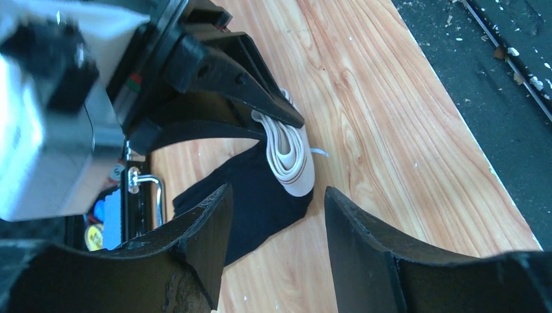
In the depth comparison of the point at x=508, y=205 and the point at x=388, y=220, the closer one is the point at x=508, y=205.
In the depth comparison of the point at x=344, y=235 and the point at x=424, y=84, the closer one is the point at x=344, y=235.
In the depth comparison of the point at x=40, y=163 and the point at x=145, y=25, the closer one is the point at x=40, y=163.
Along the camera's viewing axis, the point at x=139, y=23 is 11.5cm out.
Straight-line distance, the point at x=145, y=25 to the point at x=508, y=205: 21.1cm.
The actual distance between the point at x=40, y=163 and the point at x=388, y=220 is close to 19.7cm.
